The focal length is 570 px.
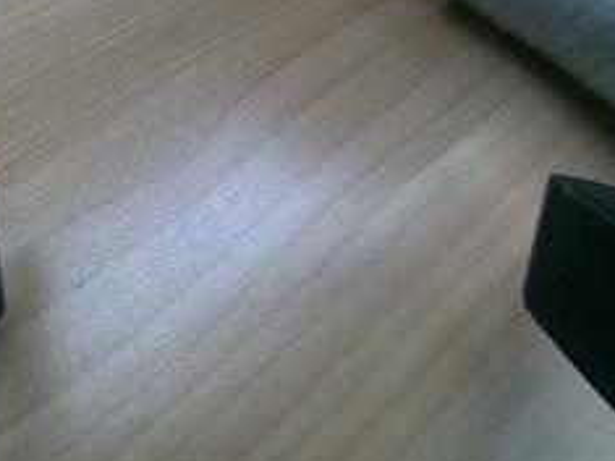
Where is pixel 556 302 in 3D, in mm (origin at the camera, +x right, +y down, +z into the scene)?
(38, 11, 94)

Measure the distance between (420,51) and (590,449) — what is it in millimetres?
88

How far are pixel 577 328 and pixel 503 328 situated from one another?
2.7cm

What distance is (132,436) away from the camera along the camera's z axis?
96mm

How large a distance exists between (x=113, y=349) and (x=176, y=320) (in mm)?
12

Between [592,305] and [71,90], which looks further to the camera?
[71,90]

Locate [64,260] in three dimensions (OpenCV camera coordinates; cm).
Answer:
(-4.6, 0.6, 10.3)

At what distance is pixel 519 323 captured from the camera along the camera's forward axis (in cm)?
11.7

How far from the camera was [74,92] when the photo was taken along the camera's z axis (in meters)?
0.12

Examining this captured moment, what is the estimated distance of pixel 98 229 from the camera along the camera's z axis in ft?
0.35

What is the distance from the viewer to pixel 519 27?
126 mm

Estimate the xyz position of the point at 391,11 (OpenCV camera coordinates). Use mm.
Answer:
(20, -52, 138)

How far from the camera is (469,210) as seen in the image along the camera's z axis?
0.405ft

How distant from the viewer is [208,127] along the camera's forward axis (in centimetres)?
11.8

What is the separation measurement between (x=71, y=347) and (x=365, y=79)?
8.4 centimetres

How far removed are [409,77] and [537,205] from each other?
0.04 metres

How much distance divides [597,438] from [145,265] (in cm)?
8.9

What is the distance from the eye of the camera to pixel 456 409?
109mm

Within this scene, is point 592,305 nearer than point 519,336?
Yes

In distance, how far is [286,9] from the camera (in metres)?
0.13

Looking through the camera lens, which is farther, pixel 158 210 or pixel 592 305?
pixel 158 210
